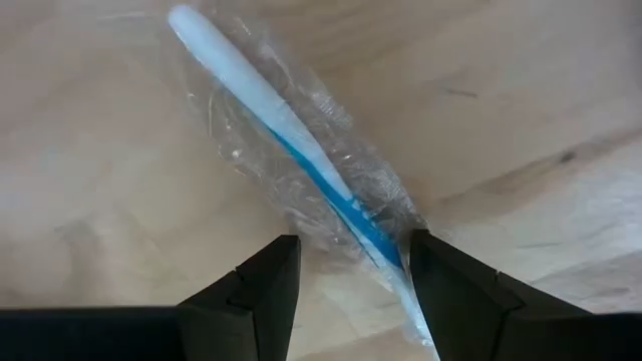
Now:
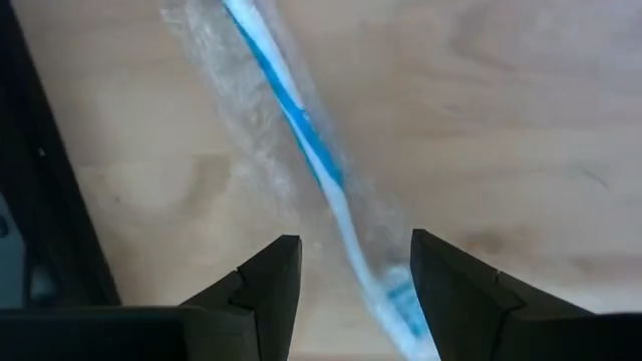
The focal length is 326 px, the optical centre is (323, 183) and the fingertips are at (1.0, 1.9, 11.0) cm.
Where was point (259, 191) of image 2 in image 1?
[137, 241]
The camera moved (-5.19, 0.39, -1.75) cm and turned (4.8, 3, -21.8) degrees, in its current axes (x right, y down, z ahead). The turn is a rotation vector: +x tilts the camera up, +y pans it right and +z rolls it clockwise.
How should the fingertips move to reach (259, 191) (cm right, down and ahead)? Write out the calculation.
In image 1: (137, 241)
Lens distortion: small
Without the rotation = (137, 241) rotated by (-4.8, -3, 21.8) degrees = (98, 191)
Shift in x = 98 - 259 = -161 px
Pixels from centre = 98 - 323 = -225 px
Depth = (focal length * move right - pixels from centre * move ahead) / shift = (326 * (-5.19) - (-225) * (-1.75)) / (-161) = (-1691.94 - 393.75) / (-161) = -2085.69 / (-161) = 13.0 cm
Right of the camera = (x - centre x) * depth / focal length = (259 - 323) * 13.0 / 326 = -2.6 cm
Down from the camera = (y - centre y) * depth / focal length = (191 - 183) * 13.0 / 326 = 0.3 cm
Offset = (right, down, depth) - fingertips = (-2.6, 0.3, 13.0) - (1.0, 1.9, 11.0) = (-3.6, -1.6, 2.0) cm
Would closing now pinch that exact spot? no
